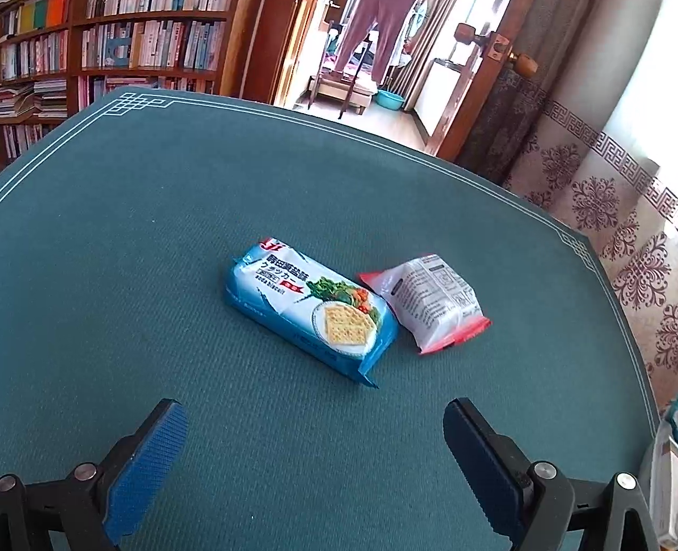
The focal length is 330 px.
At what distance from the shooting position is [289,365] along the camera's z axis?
160mm

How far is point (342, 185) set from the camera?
28.6 cm

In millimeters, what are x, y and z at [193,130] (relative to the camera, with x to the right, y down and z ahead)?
(-142, -149, 286)

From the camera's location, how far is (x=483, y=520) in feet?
0.422

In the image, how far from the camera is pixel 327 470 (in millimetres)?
129

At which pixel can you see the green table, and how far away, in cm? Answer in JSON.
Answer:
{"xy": [101, 306], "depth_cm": 14.4}

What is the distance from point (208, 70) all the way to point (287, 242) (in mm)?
1184

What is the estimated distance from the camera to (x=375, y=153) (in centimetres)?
35.5

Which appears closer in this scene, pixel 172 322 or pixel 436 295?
pixel 172 322

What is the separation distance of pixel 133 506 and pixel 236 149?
0.946 feet

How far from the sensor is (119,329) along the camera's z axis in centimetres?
14.0

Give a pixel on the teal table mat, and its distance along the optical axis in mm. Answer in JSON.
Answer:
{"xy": [101, 280], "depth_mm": 153}

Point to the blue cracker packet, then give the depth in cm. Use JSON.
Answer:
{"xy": [309, 313], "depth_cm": 15.8}

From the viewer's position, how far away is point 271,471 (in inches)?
4.78

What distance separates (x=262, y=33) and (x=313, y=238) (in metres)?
1.279

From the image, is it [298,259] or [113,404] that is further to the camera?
[298,259]

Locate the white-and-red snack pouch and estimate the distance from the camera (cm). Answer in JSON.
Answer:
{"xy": [426, 302], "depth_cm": 18.3}

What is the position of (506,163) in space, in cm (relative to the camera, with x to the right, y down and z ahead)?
(47.8, -32.8, 81.7)

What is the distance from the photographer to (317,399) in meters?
0.152

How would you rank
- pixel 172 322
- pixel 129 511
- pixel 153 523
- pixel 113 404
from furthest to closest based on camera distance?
pixel 172 322, pixel 113 404, pixel 153 523, pixel 129 511

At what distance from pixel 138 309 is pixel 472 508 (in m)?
0.209
